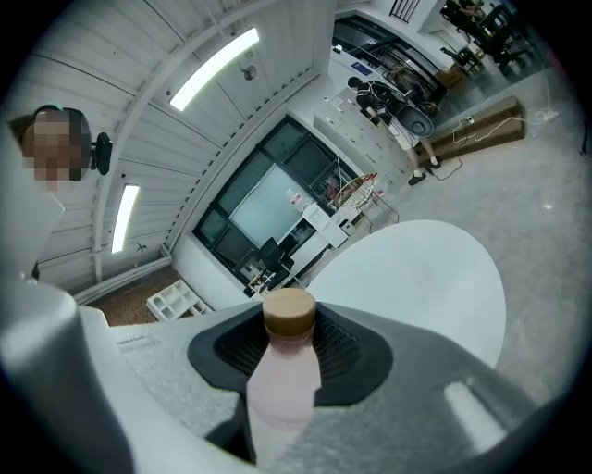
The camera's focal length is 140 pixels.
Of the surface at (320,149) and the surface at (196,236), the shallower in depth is the surface at (320,149).
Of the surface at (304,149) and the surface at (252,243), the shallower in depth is the surface at (304,149).
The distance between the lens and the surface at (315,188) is 2.7 metres.
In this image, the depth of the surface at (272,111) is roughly 2.2 metres.
